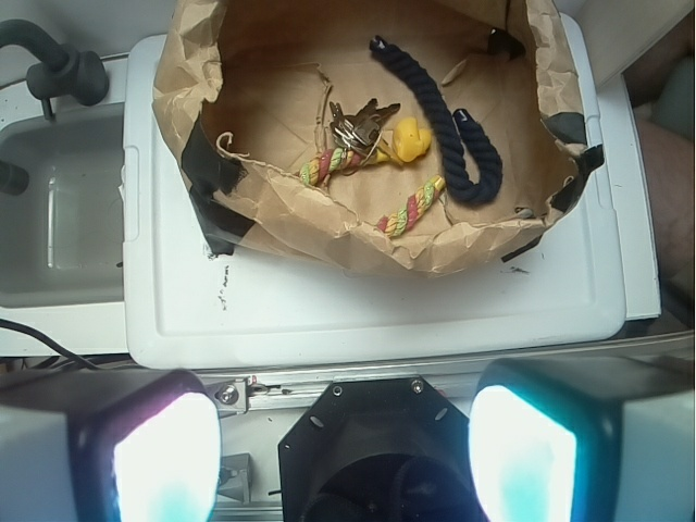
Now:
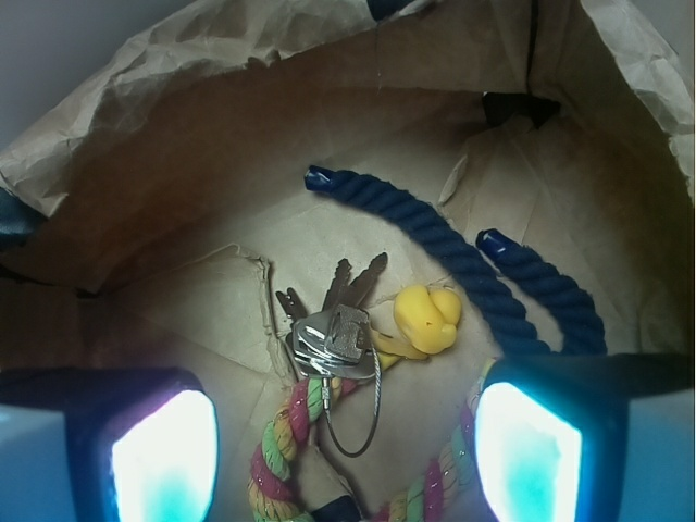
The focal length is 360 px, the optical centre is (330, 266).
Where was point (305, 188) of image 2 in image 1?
[367, 47]
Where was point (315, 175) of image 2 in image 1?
[377, 41]
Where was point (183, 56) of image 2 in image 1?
out of view
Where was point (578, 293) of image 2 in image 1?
[495, 155]
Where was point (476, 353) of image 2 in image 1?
[429, 174]
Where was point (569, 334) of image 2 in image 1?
[482, 175]
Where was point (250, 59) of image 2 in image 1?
out of view
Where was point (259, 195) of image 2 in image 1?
[339, 42]
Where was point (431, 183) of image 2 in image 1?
[441, 73]
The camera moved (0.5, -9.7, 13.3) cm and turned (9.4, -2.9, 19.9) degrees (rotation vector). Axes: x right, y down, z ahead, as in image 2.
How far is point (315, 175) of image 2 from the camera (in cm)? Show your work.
Match in image 1: (377, 41)
Lens distortion: too large to triangulate
Depth ≈ 18.2 cm
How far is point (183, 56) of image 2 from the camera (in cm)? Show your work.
Match in image 1: out of view, so can't triangulate
Depth ≈ 11.2 cm
